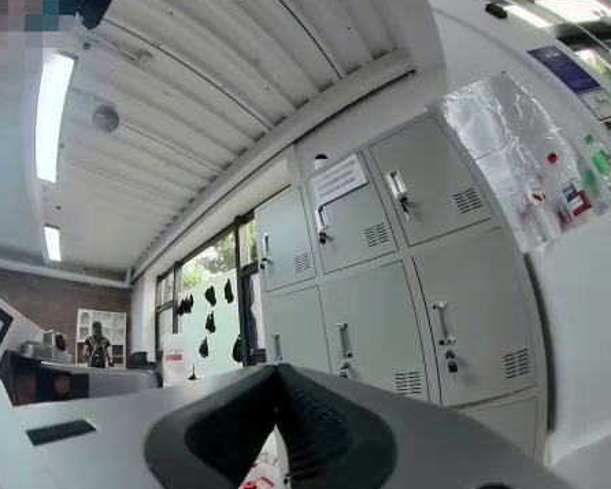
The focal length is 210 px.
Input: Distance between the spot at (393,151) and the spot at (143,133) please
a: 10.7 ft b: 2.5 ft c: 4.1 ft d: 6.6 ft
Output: d
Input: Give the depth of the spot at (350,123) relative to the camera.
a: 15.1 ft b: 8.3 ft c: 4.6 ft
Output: c
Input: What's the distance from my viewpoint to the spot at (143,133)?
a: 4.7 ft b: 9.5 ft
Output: a
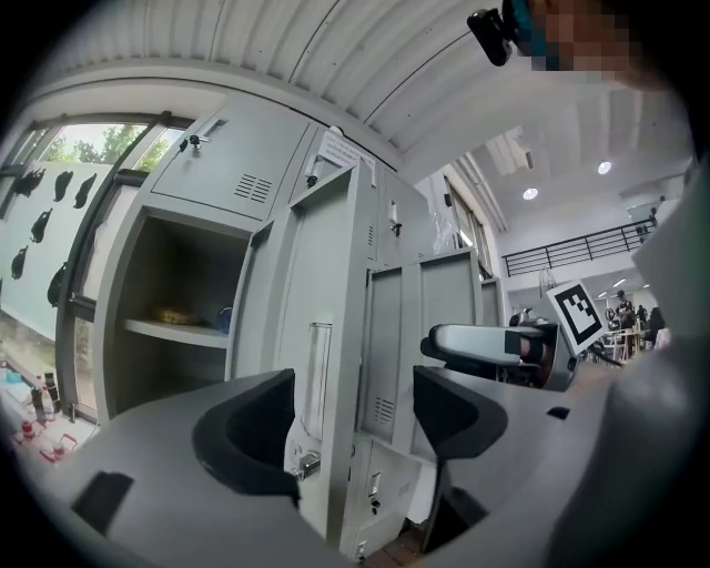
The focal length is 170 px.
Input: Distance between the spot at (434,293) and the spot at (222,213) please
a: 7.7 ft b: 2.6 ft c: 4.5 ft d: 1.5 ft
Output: d
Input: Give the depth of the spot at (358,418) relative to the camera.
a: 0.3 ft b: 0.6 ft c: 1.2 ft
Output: c
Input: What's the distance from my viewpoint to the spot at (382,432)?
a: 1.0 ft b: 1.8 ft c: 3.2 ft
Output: a
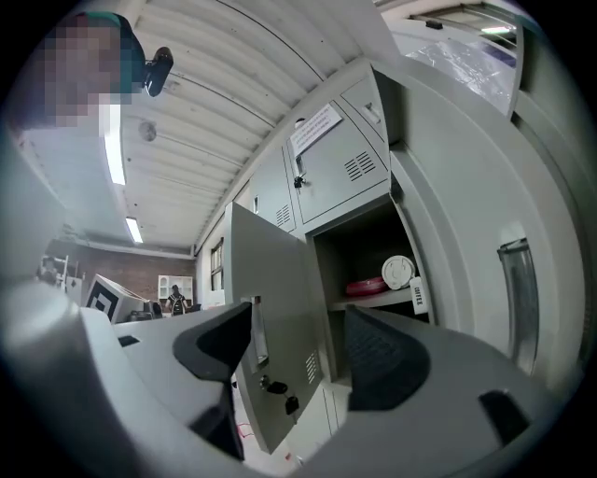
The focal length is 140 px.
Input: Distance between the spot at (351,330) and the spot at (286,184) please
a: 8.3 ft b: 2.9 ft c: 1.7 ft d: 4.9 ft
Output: c
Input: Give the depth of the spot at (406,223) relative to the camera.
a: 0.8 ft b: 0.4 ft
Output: a
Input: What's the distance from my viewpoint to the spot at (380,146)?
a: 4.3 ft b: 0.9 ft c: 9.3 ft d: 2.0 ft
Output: b
